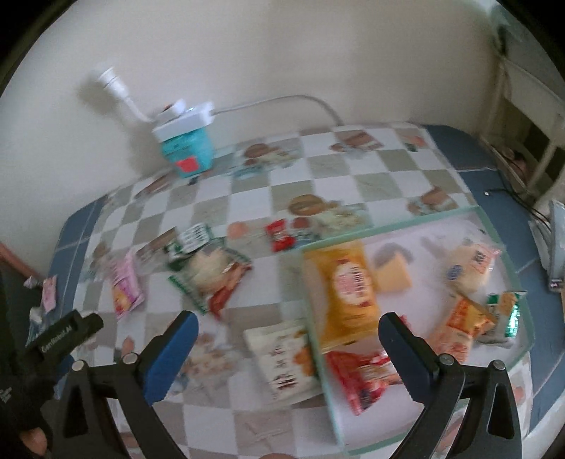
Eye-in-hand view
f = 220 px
> Camera distance of the spot at pixel column 385, row 88? Give it in centimetres. A rough figure will do. Number only.
32
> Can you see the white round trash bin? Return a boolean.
False
> distance from camera to the spot at pixel column 195, row 258? Give it in centimetres. A rough figure will do. Number only.
23
